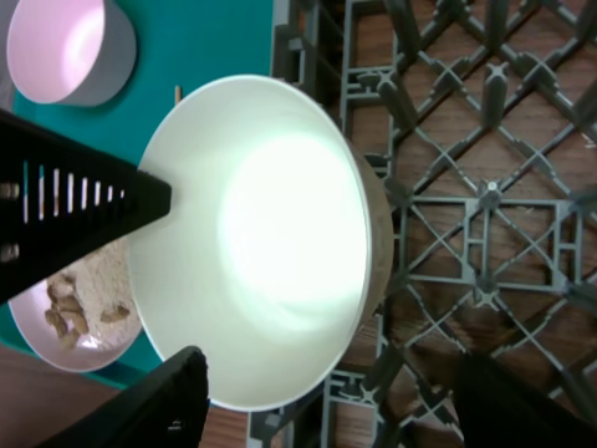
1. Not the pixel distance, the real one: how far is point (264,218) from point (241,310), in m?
0.044 m
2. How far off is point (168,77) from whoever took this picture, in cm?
37.1 cm
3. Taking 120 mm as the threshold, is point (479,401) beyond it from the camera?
no
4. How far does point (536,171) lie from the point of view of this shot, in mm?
244 mm
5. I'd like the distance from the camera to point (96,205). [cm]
16.7 cm
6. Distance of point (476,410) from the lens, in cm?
8.0 cm
